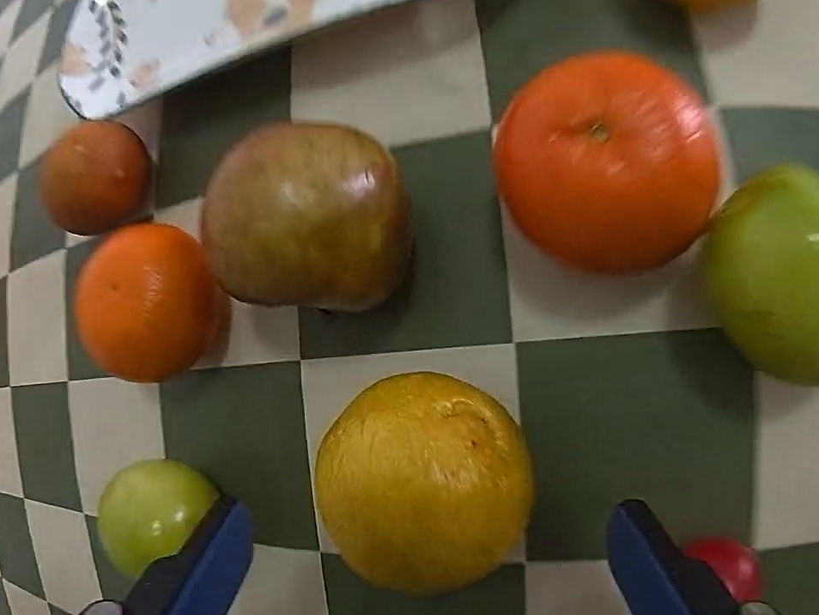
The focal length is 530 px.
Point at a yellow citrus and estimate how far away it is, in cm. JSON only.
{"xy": [424, 494], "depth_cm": 12.4}
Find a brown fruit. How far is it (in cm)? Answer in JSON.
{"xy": [94, 176], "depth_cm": 18.2}
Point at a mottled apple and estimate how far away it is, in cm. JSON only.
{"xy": [308, 215], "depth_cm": 12.6}
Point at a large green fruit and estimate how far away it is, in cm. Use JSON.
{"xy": [802, 270], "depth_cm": 9.2}
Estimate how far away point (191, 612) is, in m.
0.08
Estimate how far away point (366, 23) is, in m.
0.17
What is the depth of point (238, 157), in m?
0.13
